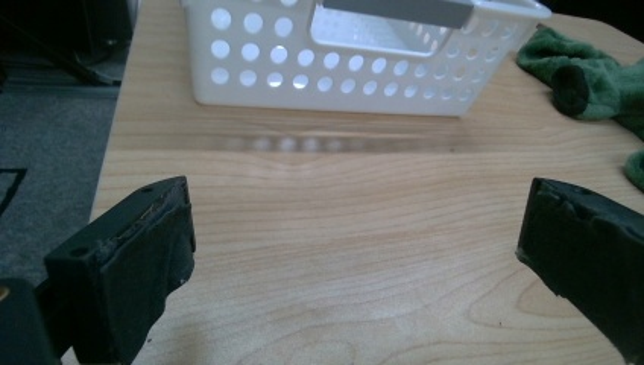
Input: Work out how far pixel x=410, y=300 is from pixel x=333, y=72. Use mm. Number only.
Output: 129
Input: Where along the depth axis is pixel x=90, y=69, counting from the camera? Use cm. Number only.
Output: 119.2
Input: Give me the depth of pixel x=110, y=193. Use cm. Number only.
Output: 13.6
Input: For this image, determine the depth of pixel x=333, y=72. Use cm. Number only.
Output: 19.1
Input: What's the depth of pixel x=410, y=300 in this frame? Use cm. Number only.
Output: 13.5
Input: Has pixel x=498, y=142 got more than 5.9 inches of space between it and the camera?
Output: yes
